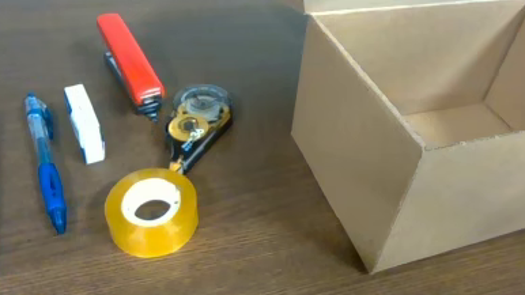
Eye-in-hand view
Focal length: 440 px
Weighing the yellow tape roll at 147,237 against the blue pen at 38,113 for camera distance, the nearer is the yellow tape roll.
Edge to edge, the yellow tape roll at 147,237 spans 2.0 inches.
